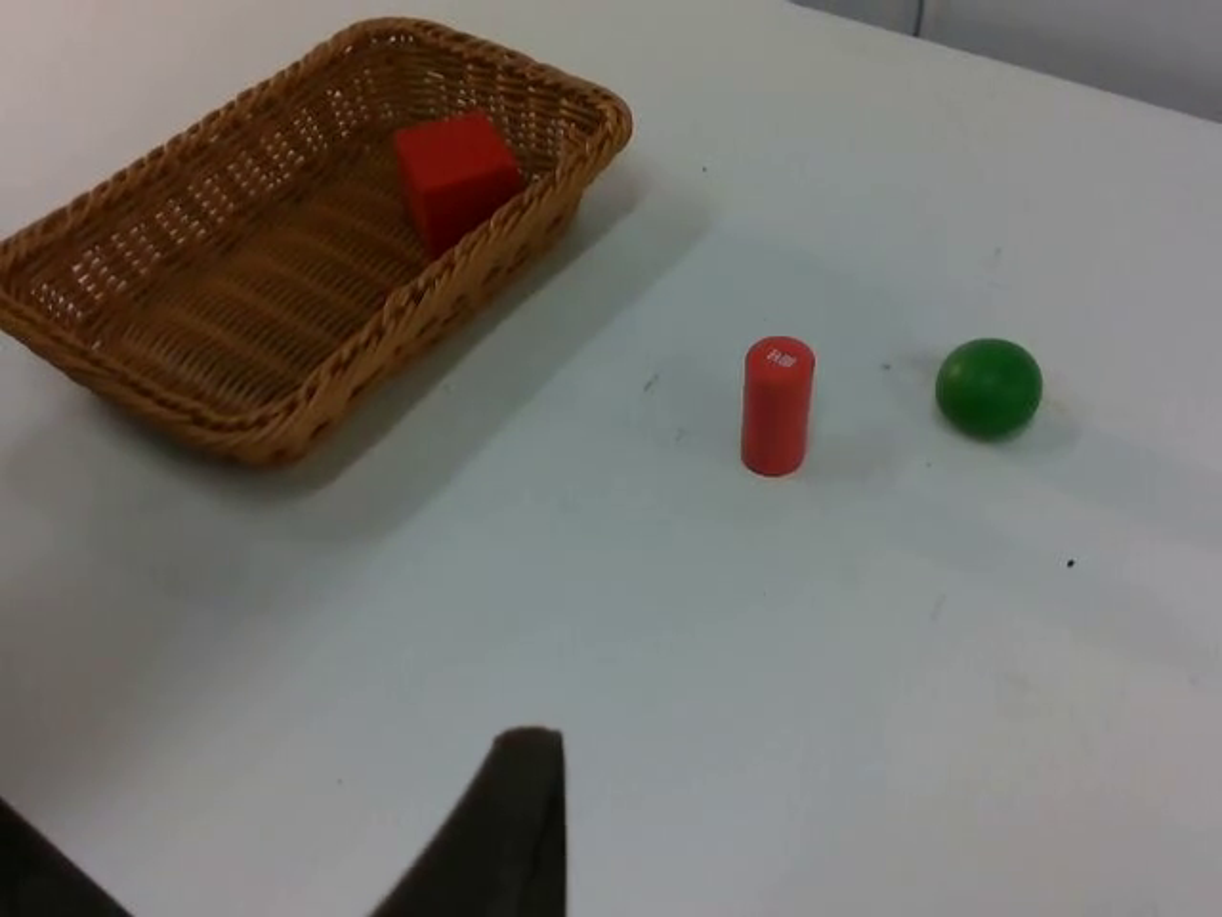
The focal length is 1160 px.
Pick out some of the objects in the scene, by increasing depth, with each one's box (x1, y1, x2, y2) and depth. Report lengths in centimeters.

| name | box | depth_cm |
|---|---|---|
| red cylinder | [741, 336, 815, 476] | 47.9 |
| green ball | [936, 338, 1043, 441] | 50.6 |
| red cube | [393, 111, 523, 258] | 57.2 |
| brown wicker basket | [0, 19, 632, 464] | 60.9 |

